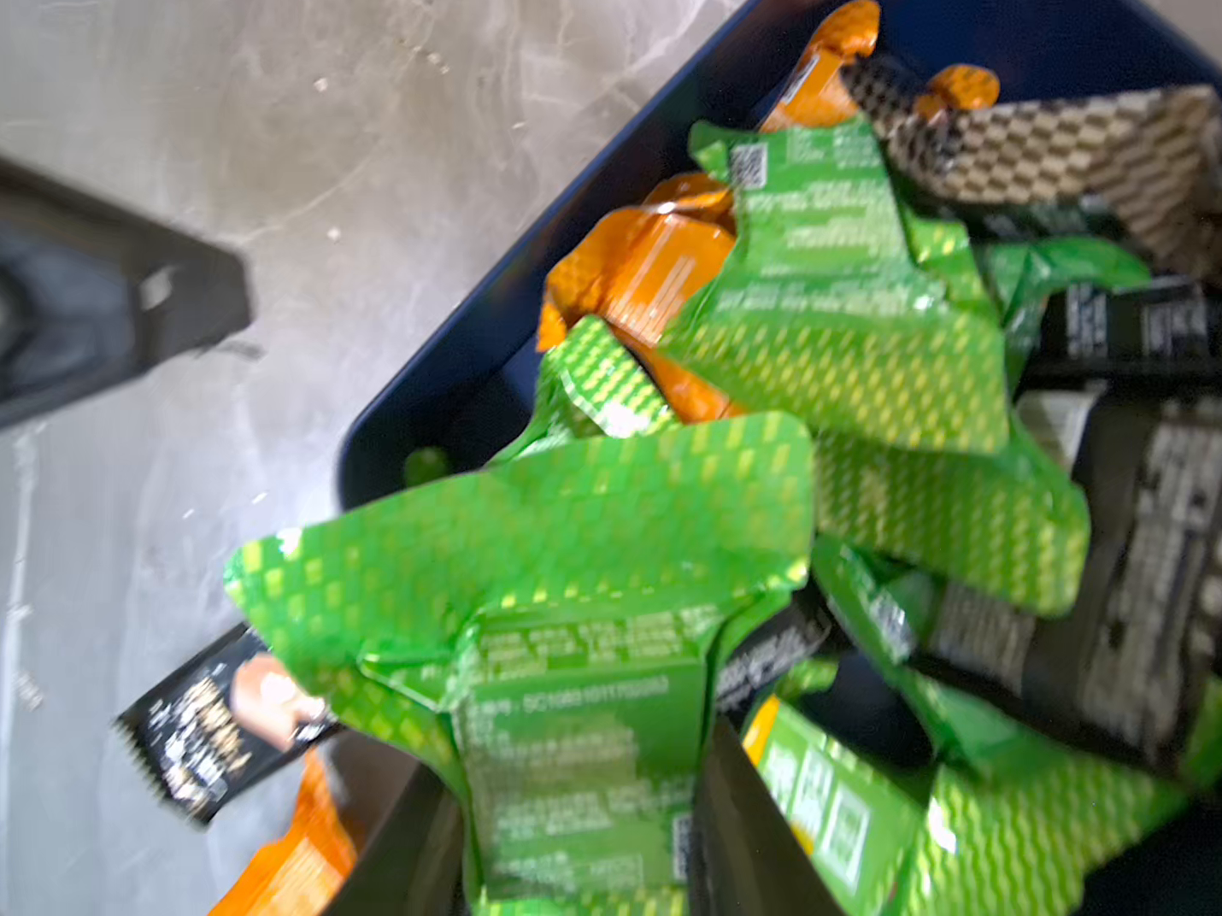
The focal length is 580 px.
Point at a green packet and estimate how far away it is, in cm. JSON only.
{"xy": [823, 330], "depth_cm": 12.3}
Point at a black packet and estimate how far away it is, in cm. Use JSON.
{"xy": [202, 760], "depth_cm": 18.9}
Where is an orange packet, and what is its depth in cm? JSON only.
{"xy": [293, 878], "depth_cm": 18.1}
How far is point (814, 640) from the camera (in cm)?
15.3
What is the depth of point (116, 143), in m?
0.22
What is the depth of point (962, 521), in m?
0.12
